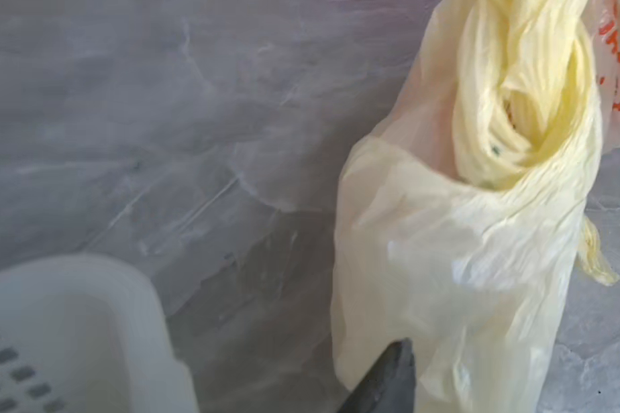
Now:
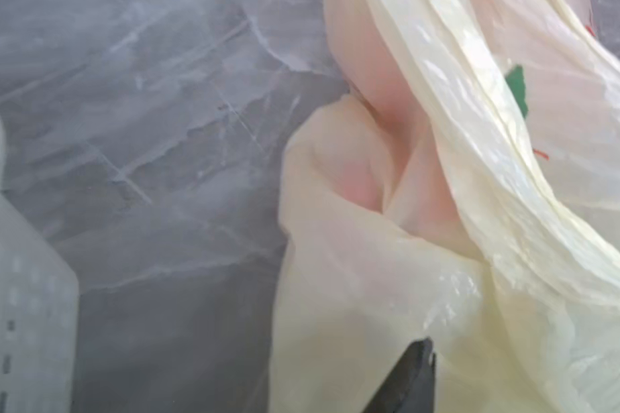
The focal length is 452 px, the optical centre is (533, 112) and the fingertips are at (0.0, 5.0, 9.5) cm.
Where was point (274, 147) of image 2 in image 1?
[283, 279]
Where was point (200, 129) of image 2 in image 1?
[211, 278]
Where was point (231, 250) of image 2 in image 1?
[262, 375]
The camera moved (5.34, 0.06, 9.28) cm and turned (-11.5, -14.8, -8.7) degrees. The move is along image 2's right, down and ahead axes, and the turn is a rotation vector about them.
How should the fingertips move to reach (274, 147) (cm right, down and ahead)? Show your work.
In image 1: (283, 279)
Lens distortion: small
With the camera's turn undone = (283, 279) rotated by (11.5, 14.8, 8.7) degrees = (414, 145)
Parallax in x = 414 - 274 = 140 px
Pixels from centre = 414 - 533 = -119 px
Depth = (focal length × move right - pixels from centre × move ahead) / parallax = (452 × 5.34 - (-119) × 9.28) / 140 = (2413.68 - (-1104.32)) / 140 = 3518 / 140 = 25.1 cm
Right of the camera = (x - centre x) × depth / focal length = (274 - 533) × 25.1 / 452 = -14.4 cm
Down from the camera = (y - centre y) × depth / focal length = (147 - 112) × 25.1 / 452 = 1.9 cm
Offset = (right, down, depth) - fingertips = (-14.4, 1.9, 25.1) - (0.0, 5.0, 9.5) = (-14.4, -3.1, 15.6) cm
Would closing now pinch that exact spot? no
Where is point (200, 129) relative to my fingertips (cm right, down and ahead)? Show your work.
In image 1: (211, 278)
Lens distortion: small
With the camera's turn undone = (211, 278) rotated by (11.5, 14.8, 8.7) degrees = (360, 133)
Parallax in x = 360 - 200 = 160 px
Pixels from centre = 360 - 533 = -173 px
Depth = (focal length × move right - pixels from centre × move ahead) / parallax = (452 × 5.34 - (-173) × 9.28) / 160 = (2413.68 - (-1605.44)) / 160 = 4019.12 / 160 = 25.1 cm
Right of the camera = (x - centre x) × depth / focal length = (200 - 533) × 25.1 / 452 = -18.5 cm
Down from the camera = (y - centre y) × depth / focal length = (129 - 112) × 25.1 / 452 = 0.9 cm
Offset = (right, down, depth) - fingertips = (-18.5, 0.9, 25.1) - (0.0, 5.0, 9.5) = (-18.5, -4.1, 15.6) cm
Would closing now pinch that exact spot? no
